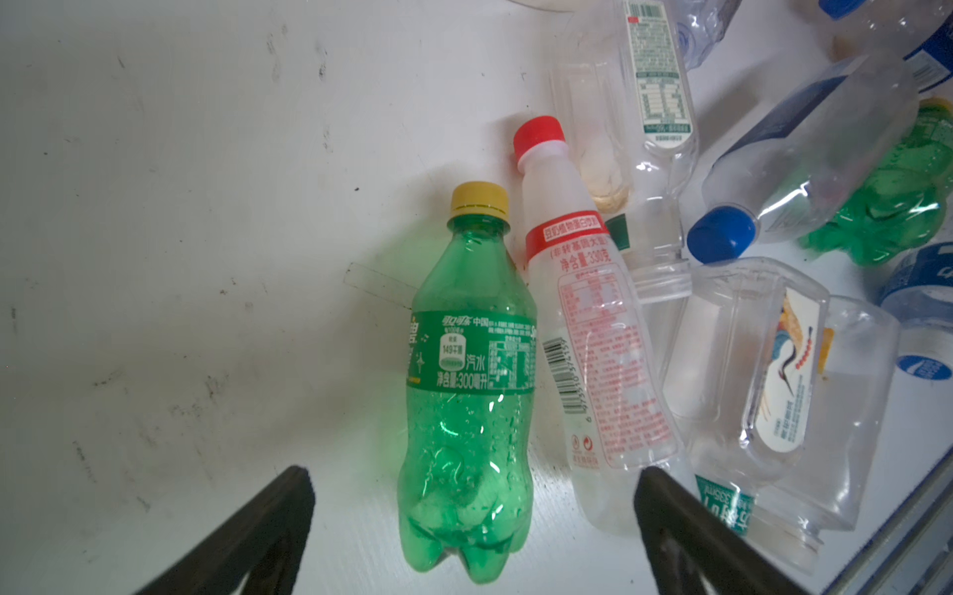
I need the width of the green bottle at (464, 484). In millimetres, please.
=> around 55 mm
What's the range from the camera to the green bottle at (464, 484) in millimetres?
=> around 131 mm
